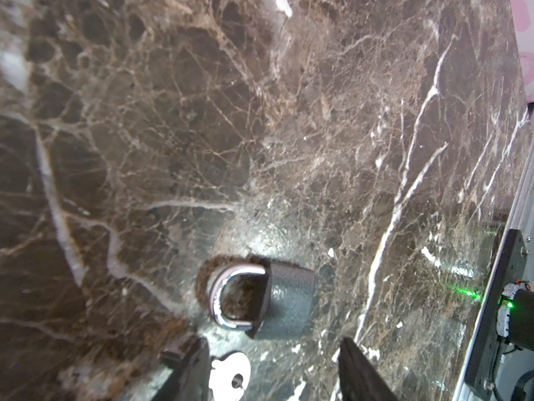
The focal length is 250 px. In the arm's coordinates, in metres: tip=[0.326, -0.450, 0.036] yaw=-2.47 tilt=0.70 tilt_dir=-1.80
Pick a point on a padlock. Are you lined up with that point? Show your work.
Padlock: pixel (283, 307)
Going straight down, the gripper lands at: (246, 330)
Offset right in the image ~ 0.015 m
Offset up in the image ~ 0.010 m
Image right, in the arm's axes = (cos(yaw), sin(yaw)) = (cos(-2.47), sin(-2.47)) = (-0.783, -0.622)
Image up, in the arm's axes = (-sin(yaw), cos(yaw)) = (0.622, -0.783)
Move = offset right * image right + offset up * image up = 0.015 * (-0.783, -0.622) + 0.010 * (0.622, -0.783) = (-0.006, -0.017) m
Target = tip + move = (0.326, -0.450) + (-0.006, -0.017) = (0.320, -0.467) m
Distance to move = sqrt((-0.006)**2 + (-0.017)**2) = 0.018 m
Lined up (within 0.02 m)? 0.018 < 0.02, so yes
